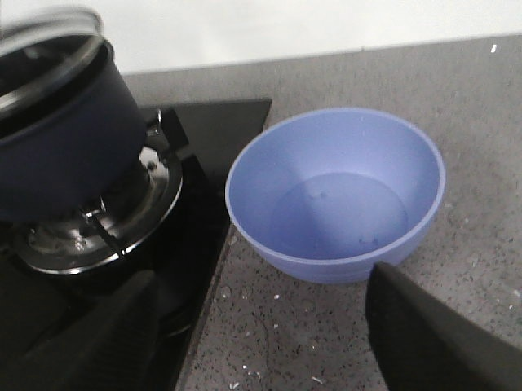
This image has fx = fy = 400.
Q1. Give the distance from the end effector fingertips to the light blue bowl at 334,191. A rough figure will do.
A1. About 23 centimetres.

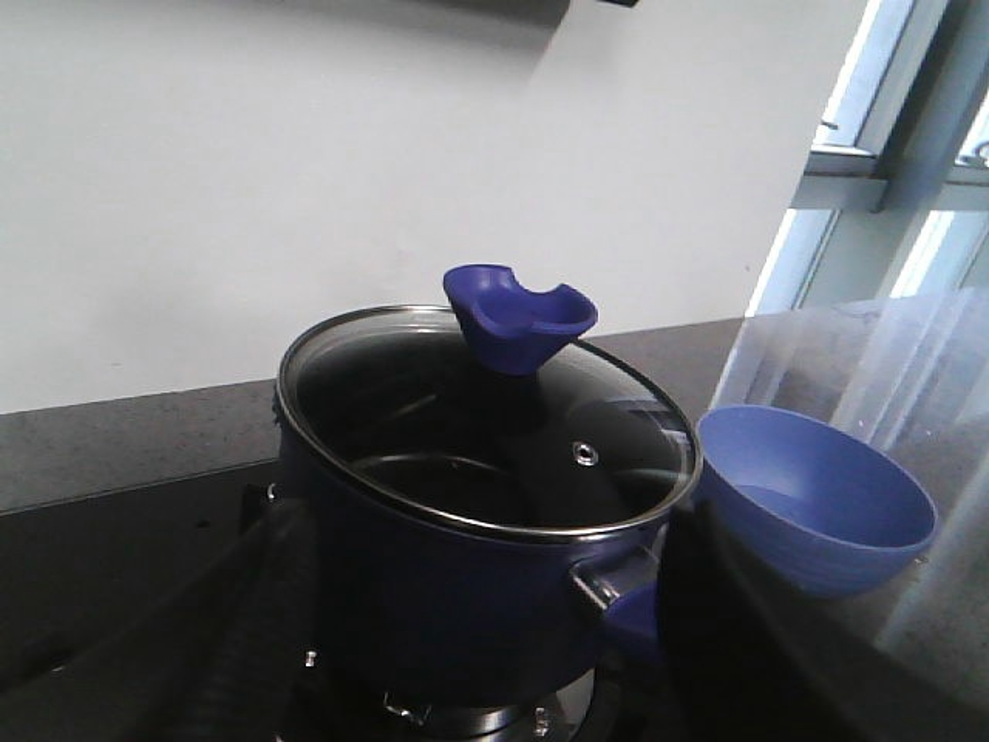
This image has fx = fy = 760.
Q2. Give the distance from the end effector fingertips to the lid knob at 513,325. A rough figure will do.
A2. About 17 centimetres.

